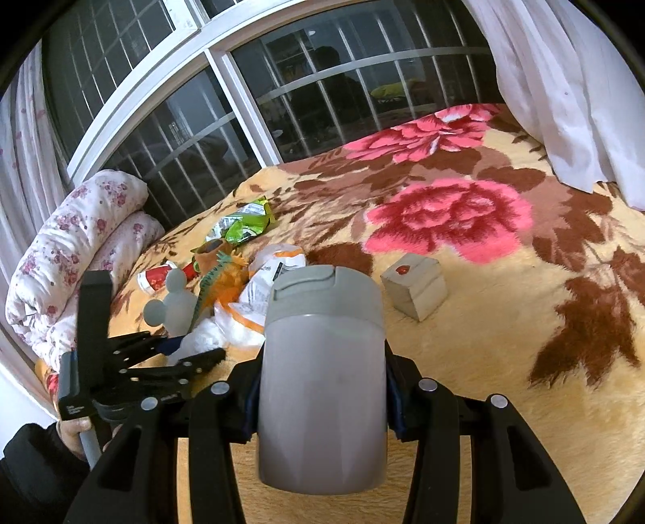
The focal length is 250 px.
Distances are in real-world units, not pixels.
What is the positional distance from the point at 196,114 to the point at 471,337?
2.854 ft

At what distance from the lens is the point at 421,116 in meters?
0.546

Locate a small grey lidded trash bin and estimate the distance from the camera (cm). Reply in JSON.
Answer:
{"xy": [323, 363], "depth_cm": 7.3}

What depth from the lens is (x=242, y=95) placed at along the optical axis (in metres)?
0.451

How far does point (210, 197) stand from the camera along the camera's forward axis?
0.794m

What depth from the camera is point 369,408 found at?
0.071 m

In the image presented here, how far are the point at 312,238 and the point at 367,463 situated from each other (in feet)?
0.897

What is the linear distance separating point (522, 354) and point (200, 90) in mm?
903

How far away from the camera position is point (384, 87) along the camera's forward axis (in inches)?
19.91

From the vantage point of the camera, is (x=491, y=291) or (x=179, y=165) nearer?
(x=491, y=291)

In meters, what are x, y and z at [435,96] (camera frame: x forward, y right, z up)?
(0.496, 0.306, 0.505)

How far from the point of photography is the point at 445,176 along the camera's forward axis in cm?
30.7

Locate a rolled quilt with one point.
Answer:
(73, 250)

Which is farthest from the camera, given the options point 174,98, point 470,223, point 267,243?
point 174,98

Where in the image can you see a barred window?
(282, 101)

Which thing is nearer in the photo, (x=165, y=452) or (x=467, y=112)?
(x=165, y=452)

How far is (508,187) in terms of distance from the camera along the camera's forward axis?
24.1cm

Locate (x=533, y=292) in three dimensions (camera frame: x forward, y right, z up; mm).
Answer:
(145, 166, -10)

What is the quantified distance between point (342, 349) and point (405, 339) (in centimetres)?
11.1

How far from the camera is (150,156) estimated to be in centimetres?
66.8
